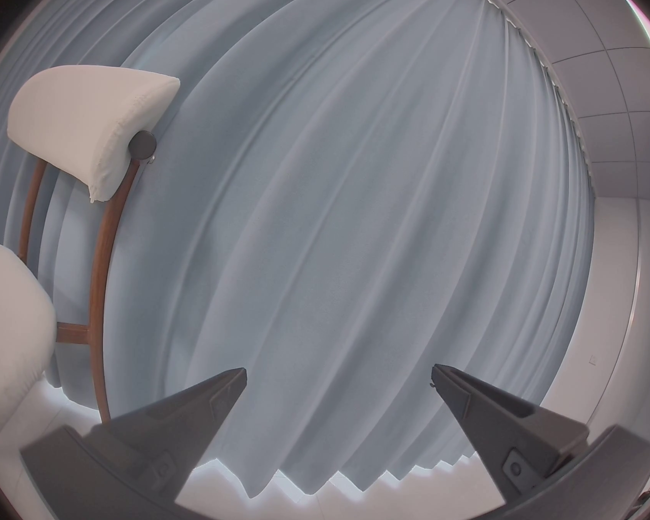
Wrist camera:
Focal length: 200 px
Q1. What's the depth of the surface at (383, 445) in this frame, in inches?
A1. 17.1 in

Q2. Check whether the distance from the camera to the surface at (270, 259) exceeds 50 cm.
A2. no

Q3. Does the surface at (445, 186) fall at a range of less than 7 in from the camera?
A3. no

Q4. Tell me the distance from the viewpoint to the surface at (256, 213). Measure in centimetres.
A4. 26.0 cm

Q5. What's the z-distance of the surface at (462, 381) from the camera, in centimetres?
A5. 6.2 cm

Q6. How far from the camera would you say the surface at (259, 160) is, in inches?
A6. 11.7 in

